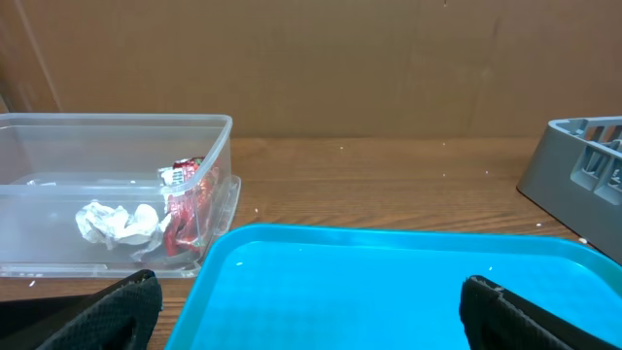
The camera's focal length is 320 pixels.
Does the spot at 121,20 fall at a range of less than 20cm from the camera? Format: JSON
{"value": false}

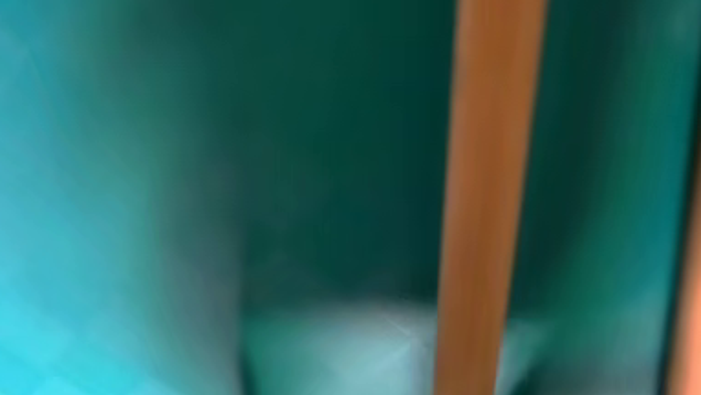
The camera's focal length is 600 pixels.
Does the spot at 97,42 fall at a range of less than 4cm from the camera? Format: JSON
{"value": false}

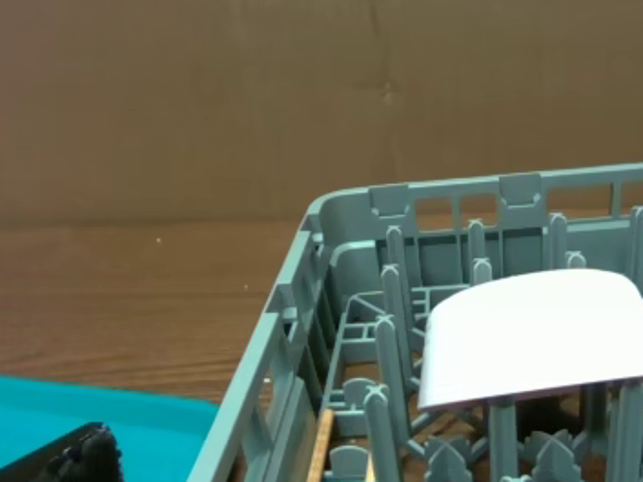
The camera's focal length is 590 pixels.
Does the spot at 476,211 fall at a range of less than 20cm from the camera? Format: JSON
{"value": false}

